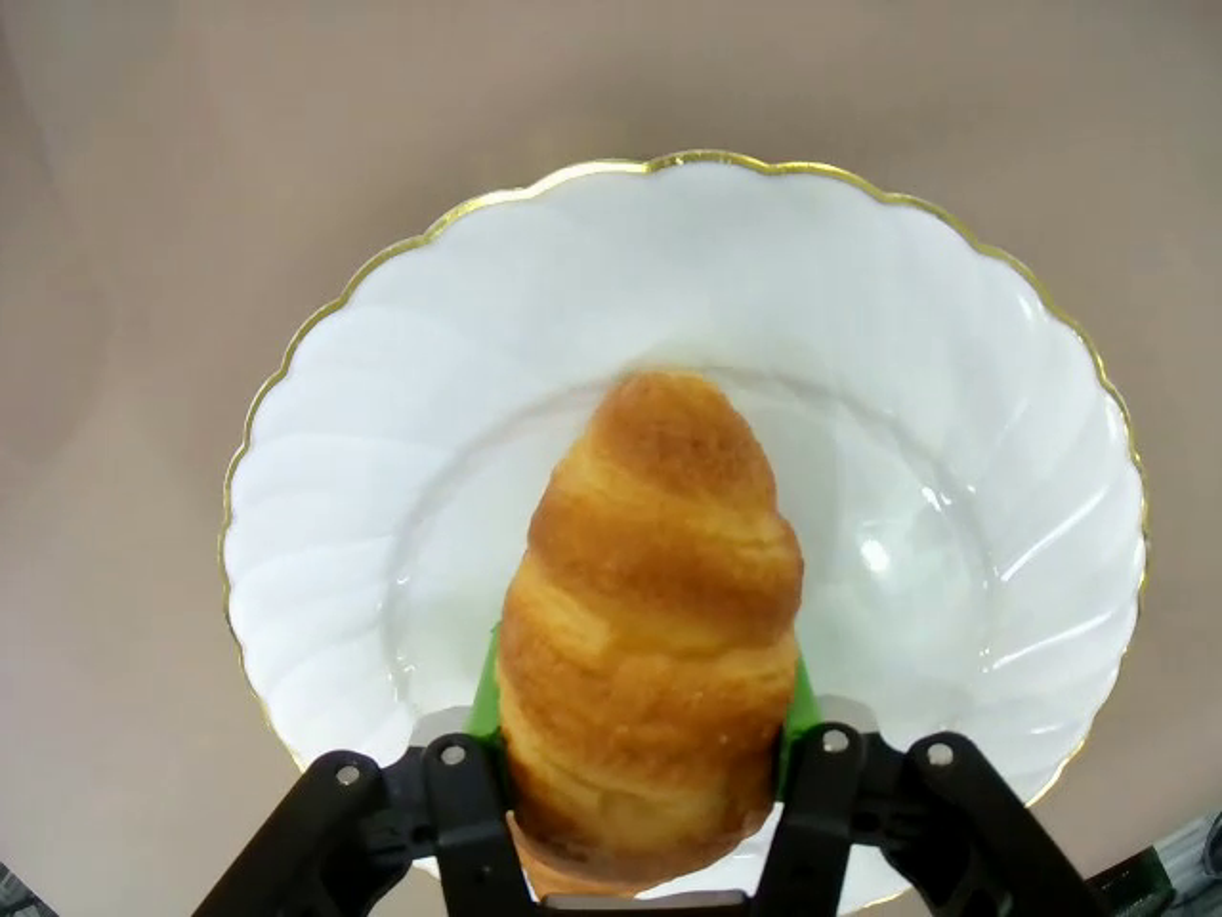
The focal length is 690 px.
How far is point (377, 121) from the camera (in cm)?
11.3
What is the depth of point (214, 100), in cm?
11.1
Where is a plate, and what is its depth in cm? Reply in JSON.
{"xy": [955, 383], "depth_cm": 11.1}
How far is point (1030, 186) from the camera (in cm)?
10.6
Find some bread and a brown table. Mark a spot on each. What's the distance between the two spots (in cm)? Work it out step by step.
Bread: pixel (650, 633), depth ≈ 9.9 cm
Brown table: pixel (134, 230), depth ≈ 12.3 cm
Offset in the image plane ≈ 13.9 cm
Depth offset = 12.3 - 9.9 = 2.4 cm
Straight-line distance = √(offset in the image plane² + depth offset²) = √(13.9² + 2.4²) = 14.1 cm
